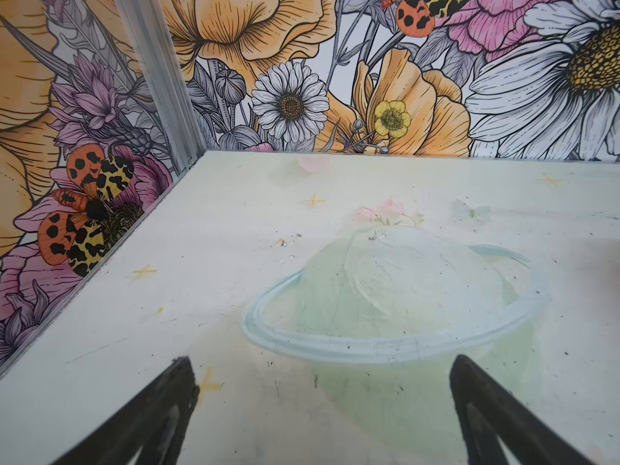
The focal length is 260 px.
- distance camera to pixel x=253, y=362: 0.20 m
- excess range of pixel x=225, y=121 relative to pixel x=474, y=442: 0.39 m
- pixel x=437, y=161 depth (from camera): 0.39 m
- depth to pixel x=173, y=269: 0.28 m
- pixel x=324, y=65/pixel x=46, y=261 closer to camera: pixel x=46, y=261
